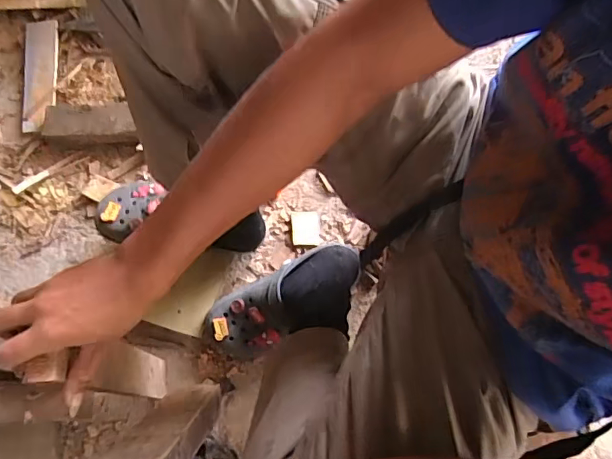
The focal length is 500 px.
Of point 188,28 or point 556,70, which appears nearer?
point 556,70

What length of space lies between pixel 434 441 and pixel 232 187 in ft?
0.904

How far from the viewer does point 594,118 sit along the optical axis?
0.283 m

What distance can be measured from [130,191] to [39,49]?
1.418 feet

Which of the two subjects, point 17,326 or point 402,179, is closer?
point 17,326

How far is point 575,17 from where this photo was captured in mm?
253

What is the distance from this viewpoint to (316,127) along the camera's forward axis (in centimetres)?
36.7

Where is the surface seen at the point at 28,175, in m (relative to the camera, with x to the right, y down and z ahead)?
(-0.493, -0.095, 0.887)

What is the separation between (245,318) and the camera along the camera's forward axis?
0.748 m

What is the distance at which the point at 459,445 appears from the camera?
1.392 feet

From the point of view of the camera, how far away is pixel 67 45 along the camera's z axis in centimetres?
96.0

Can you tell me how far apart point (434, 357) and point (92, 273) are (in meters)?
0.310

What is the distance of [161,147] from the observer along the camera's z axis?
55.4 cm

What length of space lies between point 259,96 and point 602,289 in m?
0.253

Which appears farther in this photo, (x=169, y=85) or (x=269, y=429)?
(x=269, y=429)

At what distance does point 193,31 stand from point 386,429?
36.6 centimetres

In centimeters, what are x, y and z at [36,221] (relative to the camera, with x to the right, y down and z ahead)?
(-46.1, -1.4, 85.5)

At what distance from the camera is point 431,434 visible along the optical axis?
0.430 metres

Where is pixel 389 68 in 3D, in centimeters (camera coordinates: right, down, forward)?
(5.6, -10.8, 33.4)

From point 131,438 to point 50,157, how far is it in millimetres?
593

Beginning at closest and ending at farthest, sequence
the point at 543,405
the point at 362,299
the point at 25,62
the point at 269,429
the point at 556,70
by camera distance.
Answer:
the point at 556,70 → the point at 543,405 → the point at 269,429 → the point at 362,299 → the point at 25,62

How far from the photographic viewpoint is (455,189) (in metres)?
0.450

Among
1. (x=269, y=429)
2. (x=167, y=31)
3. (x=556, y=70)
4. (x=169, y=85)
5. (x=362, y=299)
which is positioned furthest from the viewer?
(x=362, y=299)
